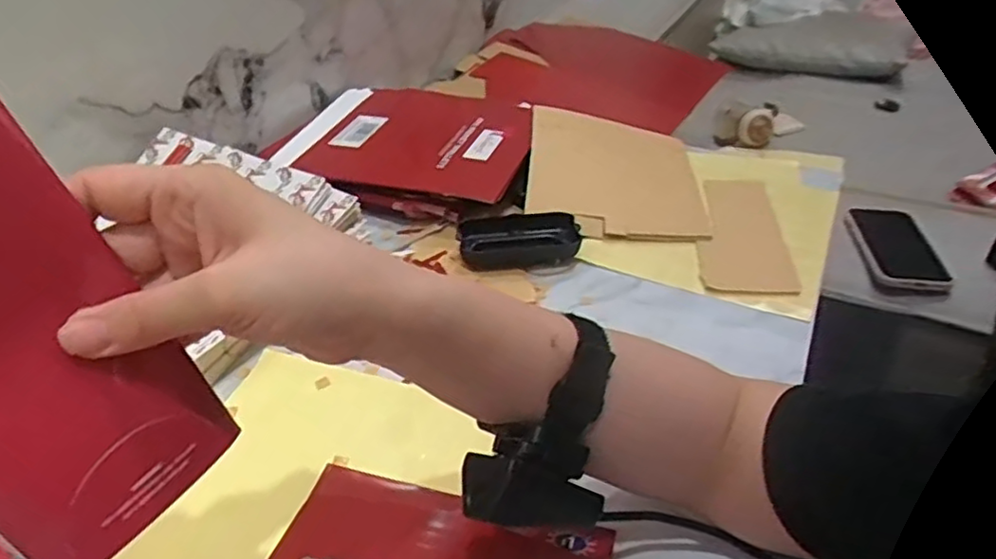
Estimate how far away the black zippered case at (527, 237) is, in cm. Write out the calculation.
Opposite edges: (459, 244), (582, 237)
True size parallel to the image plane ≈ 11.5 cm
Size in pixels = √((582 - 459)² + (244 - 237)²) = 123 px
Focal length ≈ 670 px
Distance from the camera = focal length × true size / size in pixels = 670 × 11.5 / 123 = 62.6 cm
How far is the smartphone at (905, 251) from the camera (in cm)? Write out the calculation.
Opposite edges: (848, 210), (949, 291)
True size parallel to the image plane ≈ 14.4 cm
Size in pixels = √((949 - 848)² + (291 - 210)²) = 129 px
Distance from the camera = focal length × true size / size in pixels = 670 × 14.4 / 129 = 74.8 cm
